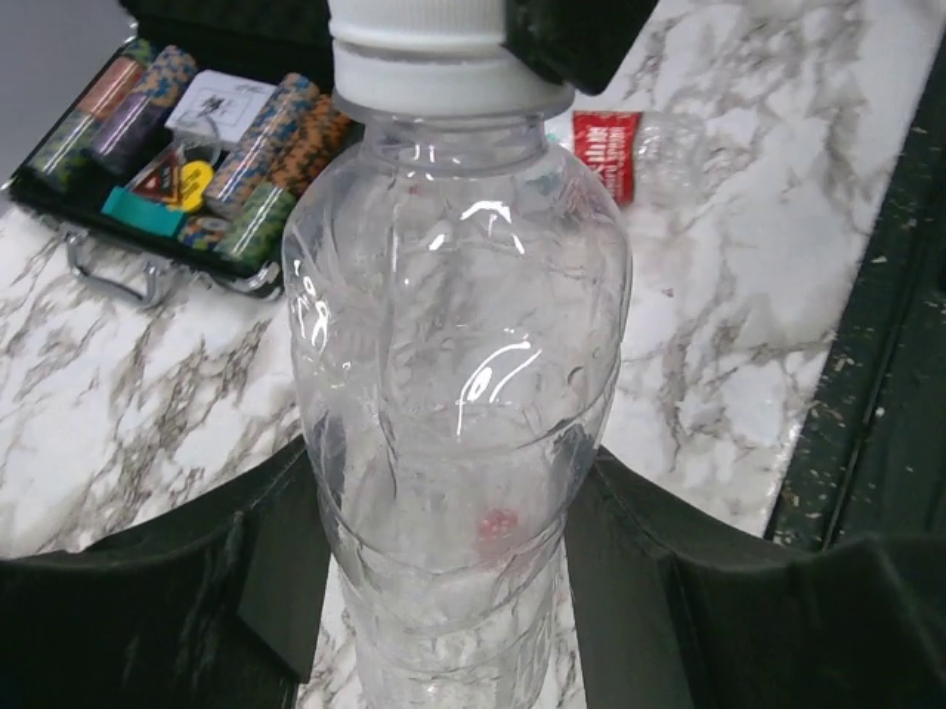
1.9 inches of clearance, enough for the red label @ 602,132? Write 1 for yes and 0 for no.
1

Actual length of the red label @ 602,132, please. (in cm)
5.1 centimeters

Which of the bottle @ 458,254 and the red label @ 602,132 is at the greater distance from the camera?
the red label

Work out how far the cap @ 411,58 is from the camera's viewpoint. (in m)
0.061 meters

